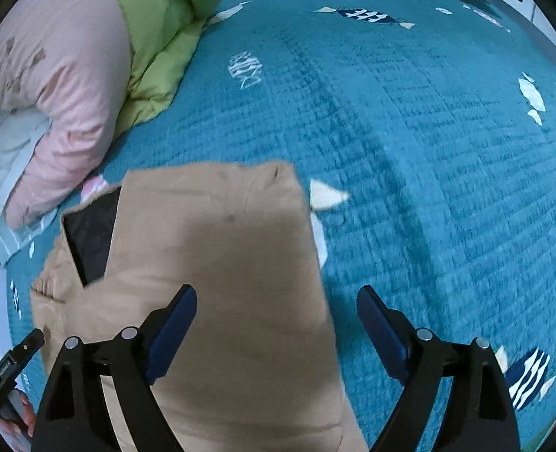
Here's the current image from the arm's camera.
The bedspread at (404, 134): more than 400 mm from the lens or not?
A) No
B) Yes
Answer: A) No
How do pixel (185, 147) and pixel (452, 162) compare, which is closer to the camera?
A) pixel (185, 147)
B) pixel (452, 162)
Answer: B) pixel (452, 162)
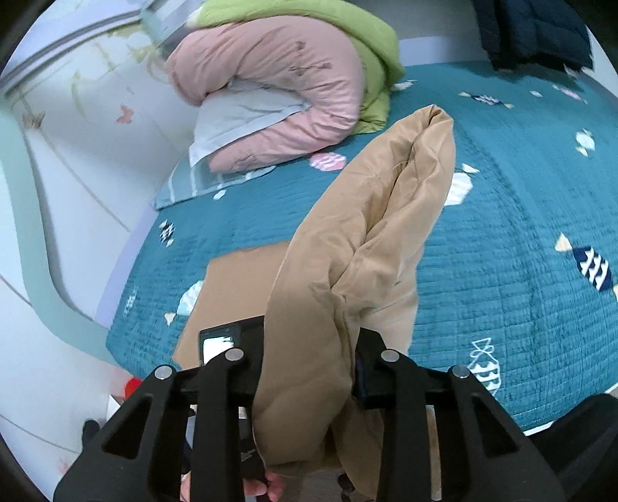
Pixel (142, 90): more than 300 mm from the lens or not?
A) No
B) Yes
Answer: B) Yes
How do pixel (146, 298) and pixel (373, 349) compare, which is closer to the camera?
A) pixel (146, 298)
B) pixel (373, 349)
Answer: B) pixel (373, 349)
